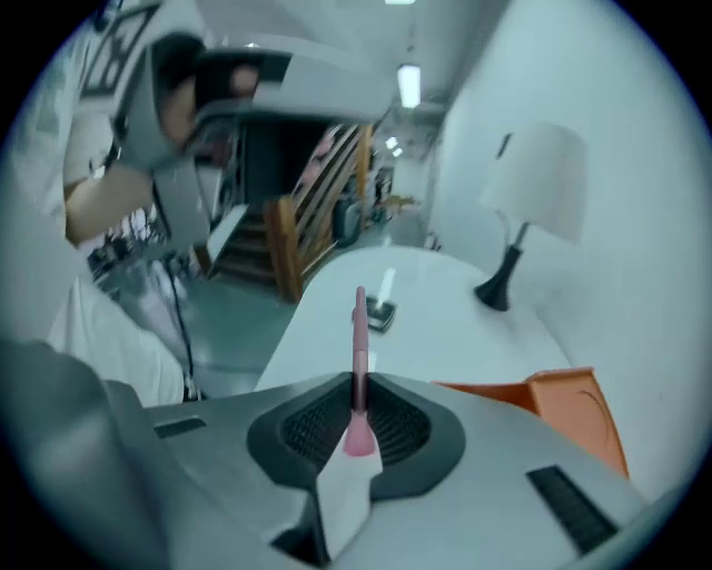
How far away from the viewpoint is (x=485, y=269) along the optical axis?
66.6cm

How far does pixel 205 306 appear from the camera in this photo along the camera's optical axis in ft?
4.553

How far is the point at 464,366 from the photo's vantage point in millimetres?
218

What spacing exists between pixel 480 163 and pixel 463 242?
0.550m

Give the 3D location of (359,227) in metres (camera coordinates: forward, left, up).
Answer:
(2.879, -0.013, 1.067)

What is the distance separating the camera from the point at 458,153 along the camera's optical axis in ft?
4.182

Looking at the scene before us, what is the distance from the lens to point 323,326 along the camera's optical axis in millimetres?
285

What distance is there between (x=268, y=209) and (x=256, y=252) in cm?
84.8

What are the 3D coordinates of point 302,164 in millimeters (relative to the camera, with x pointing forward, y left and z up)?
(104, 42, 91)

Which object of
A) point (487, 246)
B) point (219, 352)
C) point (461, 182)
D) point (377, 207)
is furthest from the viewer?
point (377, 207)

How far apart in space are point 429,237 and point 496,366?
1909 millimetres

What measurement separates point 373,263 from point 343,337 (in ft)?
0.897

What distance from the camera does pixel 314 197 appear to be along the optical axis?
1.553m

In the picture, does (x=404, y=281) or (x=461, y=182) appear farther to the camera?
(x=461, y=182)

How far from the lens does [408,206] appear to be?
4230 millimetres

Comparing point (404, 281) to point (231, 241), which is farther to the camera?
point (231, 241)

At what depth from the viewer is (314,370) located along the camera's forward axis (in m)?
0.218

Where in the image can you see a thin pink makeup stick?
[358,330]
